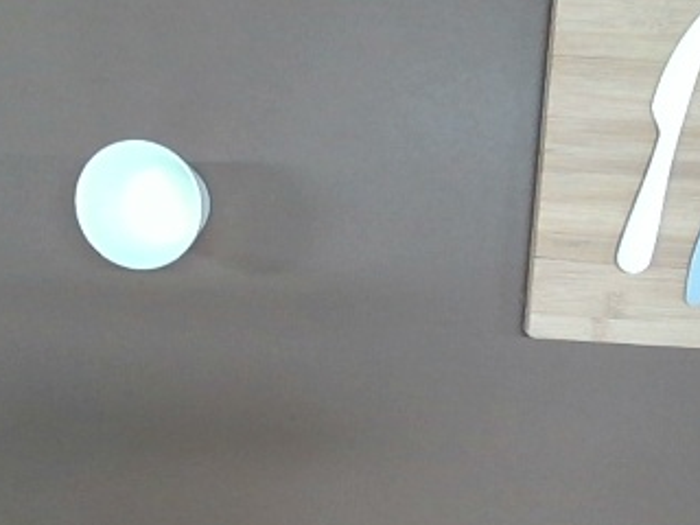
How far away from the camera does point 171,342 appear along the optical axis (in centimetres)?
59.9

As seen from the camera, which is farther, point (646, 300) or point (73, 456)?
point (73, 456)

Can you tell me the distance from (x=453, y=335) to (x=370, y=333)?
0.058m

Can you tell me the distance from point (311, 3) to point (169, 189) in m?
0.161

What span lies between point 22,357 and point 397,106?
31.8 centimetres

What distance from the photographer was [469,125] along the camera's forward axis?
577 millimetres

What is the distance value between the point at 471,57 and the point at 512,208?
103 millimetres

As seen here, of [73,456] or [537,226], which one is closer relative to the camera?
[537,226]

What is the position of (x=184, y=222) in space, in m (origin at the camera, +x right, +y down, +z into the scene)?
(-0.099, -0.023, 0.515)

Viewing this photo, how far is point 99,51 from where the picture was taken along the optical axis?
1.919 feet

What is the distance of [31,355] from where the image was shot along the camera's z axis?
0.604 metres

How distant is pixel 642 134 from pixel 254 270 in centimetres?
27.3

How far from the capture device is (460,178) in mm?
580

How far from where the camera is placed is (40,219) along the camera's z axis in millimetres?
596

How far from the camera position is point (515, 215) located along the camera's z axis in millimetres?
581

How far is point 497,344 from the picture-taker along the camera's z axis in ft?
1.930

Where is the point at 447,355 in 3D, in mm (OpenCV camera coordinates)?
(68, 66, 590)

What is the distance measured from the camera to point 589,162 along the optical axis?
564mm

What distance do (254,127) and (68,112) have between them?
0.127 m

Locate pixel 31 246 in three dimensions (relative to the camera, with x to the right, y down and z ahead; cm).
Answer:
(-22.3, -1.1, 59.8)
